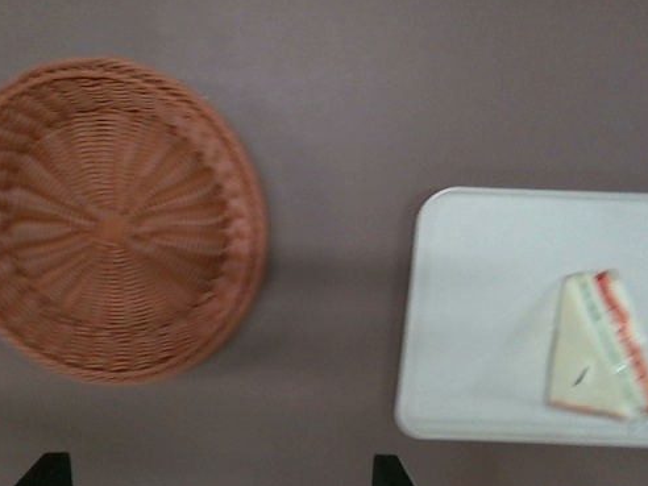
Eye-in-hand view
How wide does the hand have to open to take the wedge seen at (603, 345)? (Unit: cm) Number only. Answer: 9.9
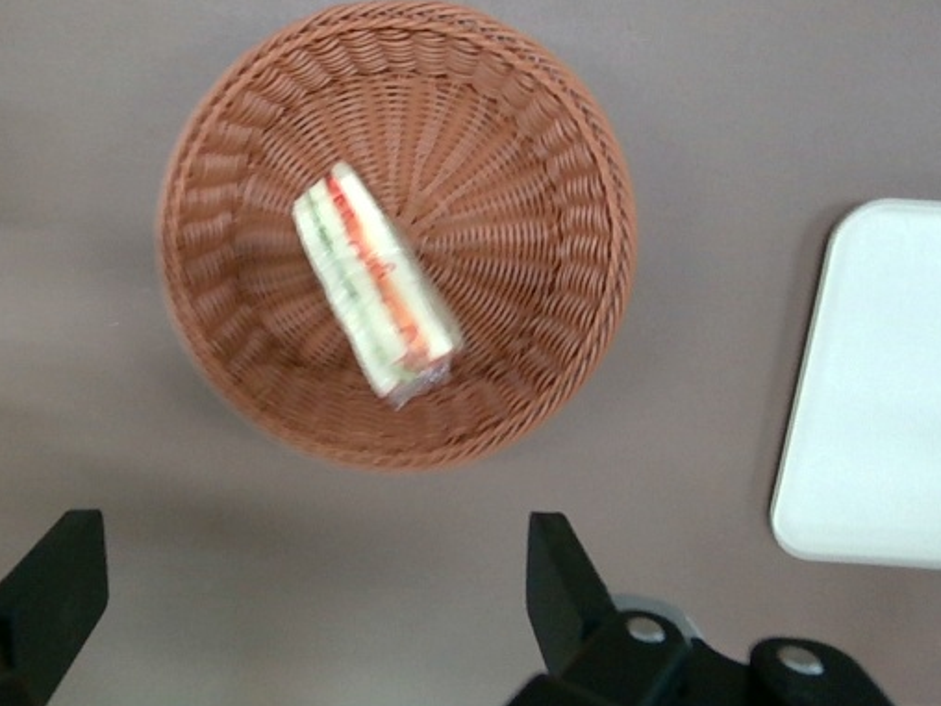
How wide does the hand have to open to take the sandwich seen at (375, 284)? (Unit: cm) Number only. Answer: 5.4
